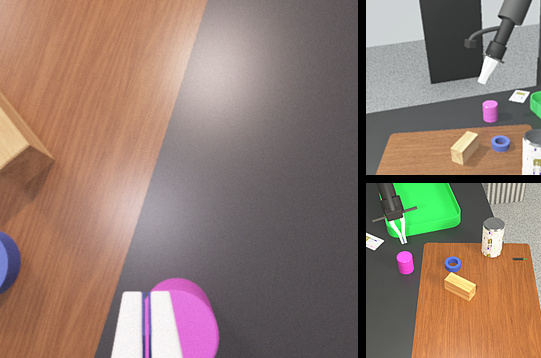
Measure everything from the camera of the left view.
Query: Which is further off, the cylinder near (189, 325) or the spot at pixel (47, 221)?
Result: the spot at pixel (47, 221)
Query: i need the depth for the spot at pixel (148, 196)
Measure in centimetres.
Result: 25.6 cm
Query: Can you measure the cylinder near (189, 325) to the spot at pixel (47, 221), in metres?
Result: 0.136 m
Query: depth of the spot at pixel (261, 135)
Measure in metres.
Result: 0.262 m
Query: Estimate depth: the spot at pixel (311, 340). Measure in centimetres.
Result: 23.7 cm
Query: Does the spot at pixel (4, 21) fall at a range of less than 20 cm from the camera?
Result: nope
